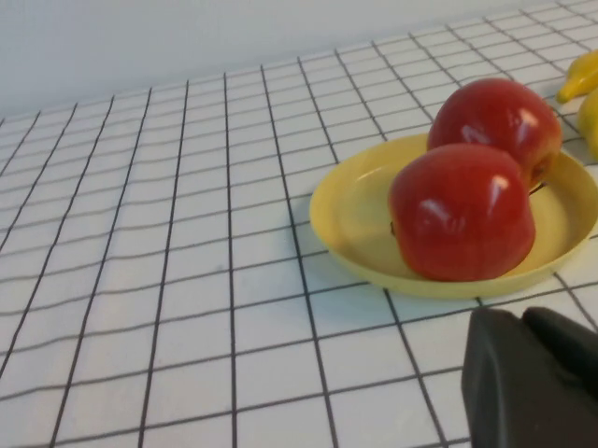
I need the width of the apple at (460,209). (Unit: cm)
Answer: 6.9 cm
